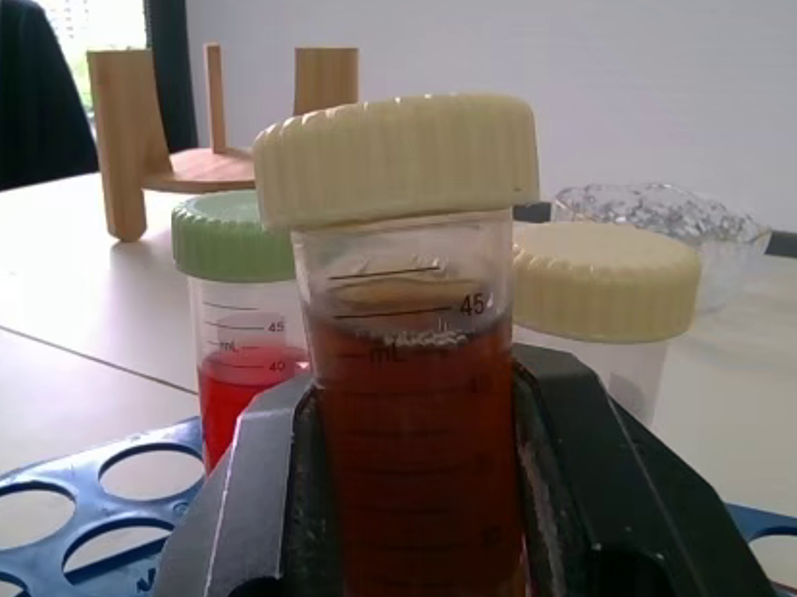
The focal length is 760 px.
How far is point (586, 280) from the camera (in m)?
0.126
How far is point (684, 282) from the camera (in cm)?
12.7
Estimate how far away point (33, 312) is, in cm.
42.9
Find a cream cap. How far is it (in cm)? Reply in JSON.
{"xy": [430, 155], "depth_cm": 7.6}
